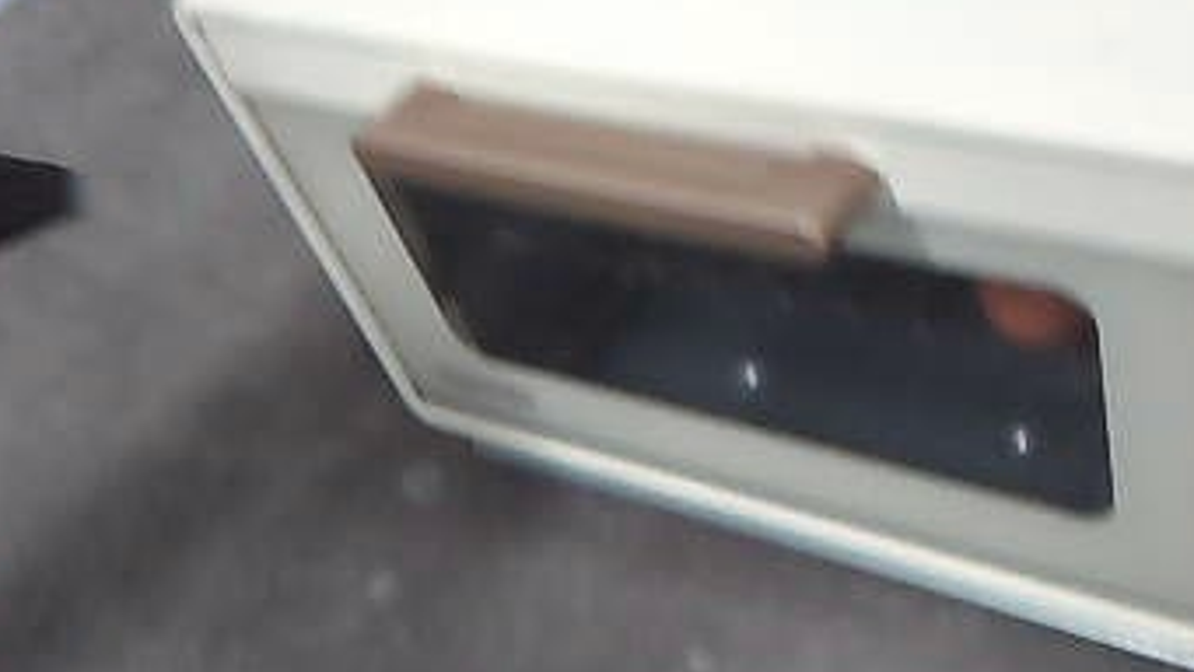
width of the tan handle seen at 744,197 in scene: 2.4 cm.
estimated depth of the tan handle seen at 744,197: 34.2 cm.
